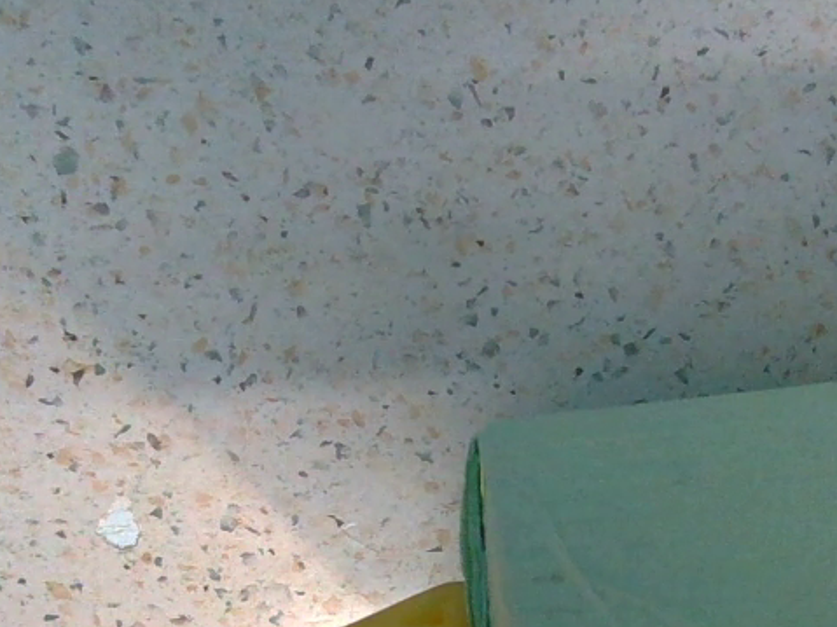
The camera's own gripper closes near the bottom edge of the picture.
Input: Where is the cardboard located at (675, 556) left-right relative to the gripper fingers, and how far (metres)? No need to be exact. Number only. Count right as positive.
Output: 0.02
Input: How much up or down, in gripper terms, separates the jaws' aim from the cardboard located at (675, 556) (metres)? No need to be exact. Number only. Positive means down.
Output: -0.02
